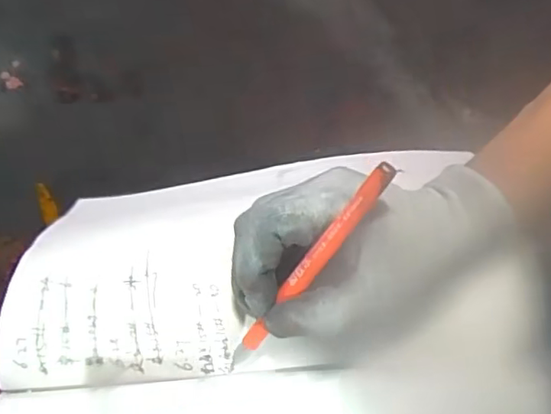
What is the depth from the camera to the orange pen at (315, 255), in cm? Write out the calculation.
Edges: (391, 164), (230, 368)
Real size across the line of sight ≈ 12.7 cm
Size in pixels = sqrt((391 - 230)^2 + (368 - 164)^2) = 260 px
Focal length ≈ 590 px
Distance from the camera = focal length * real size / size in pixels = 590 * 12.7 / 260 = 28.8 cm
